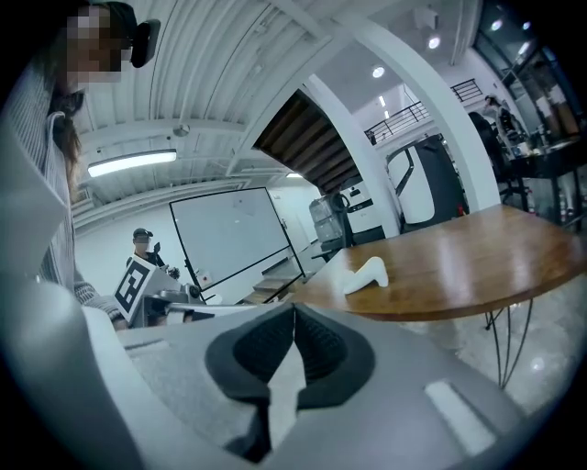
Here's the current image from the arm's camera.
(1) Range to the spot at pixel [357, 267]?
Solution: It's 0.581 m away.
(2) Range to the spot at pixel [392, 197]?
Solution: It's 1.917 m away.
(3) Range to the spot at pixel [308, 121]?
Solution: It's 1.956 m away.
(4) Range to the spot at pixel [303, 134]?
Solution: It's 2.201 m away.
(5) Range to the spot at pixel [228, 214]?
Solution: It's 1.441 m away.
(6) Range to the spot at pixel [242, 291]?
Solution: It's 2.763 m away.
